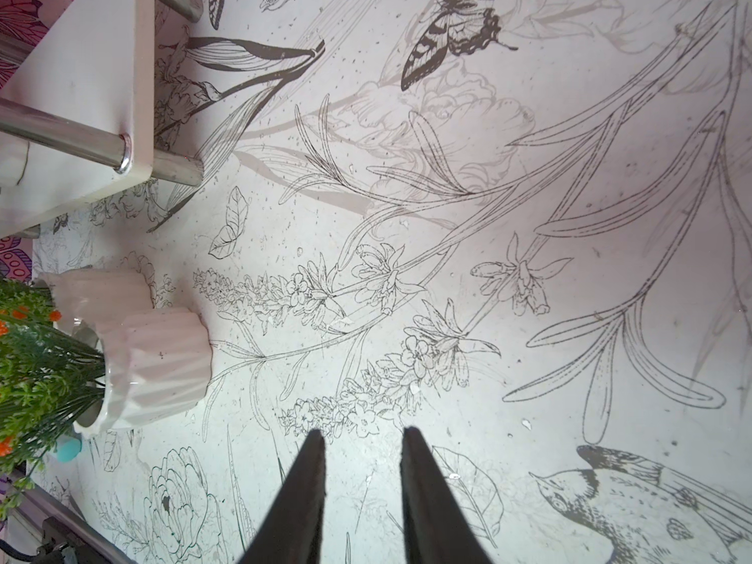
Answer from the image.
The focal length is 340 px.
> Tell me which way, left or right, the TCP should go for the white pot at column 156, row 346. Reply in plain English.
Aligning the TCP with the white pot at column 156, row 346 requires a shift to the left.
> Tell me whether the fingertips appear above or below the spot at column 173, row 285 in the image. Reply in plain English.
The fingertips appear below the spot at column 173, row 285 in the image.
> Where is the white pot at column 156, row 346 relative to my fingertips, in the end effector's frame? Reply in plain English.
In gripper coordinates, the offset from the fingertips to the white pot at column 156, row 346 is 16.5 cm to the left, 9.4 cm down and 14.9 cm forward.
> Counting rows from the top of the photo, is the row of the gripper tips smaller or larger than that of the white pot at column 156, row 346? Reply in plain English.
The row number is larger for the gripper tips.
